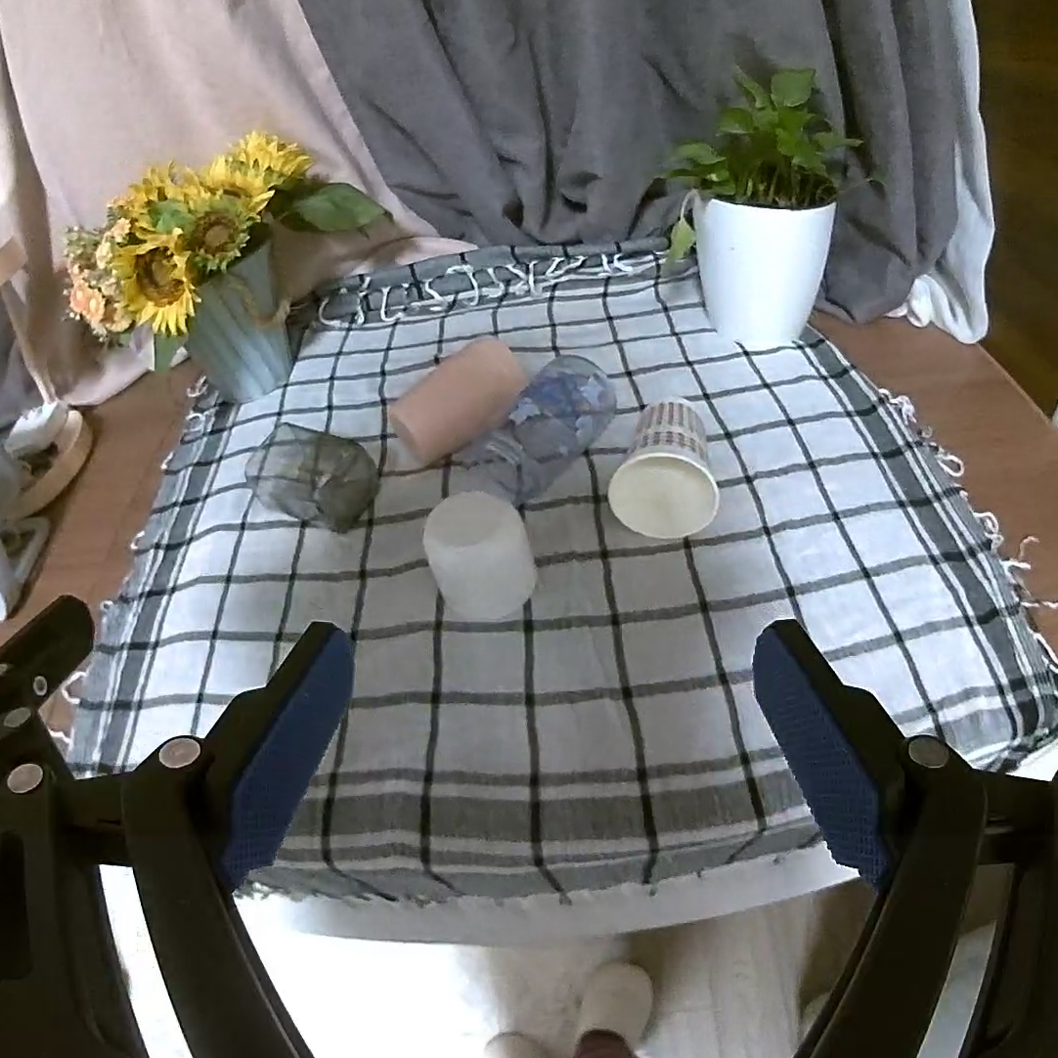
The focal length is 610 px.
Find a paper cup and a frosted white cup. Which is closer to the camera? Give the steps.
Paper cup: pixel (660, 489), depth ≈ 40.4 cm
Frosted white cup: pixel (475, 538), depth ≈ 35.7 cm
Depths: 35.7 < 40.4
Answer: frosted white cup
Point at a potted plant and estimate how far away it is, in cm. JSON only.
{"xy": [769, 185], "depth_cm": 49.5}
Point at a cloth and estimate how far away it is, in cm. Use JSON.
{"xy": [590, 741], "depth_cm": 31.8}
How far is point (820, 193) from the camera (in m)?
0.48
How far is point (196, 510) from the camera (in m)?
0.49
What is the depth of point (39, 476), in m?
0.52
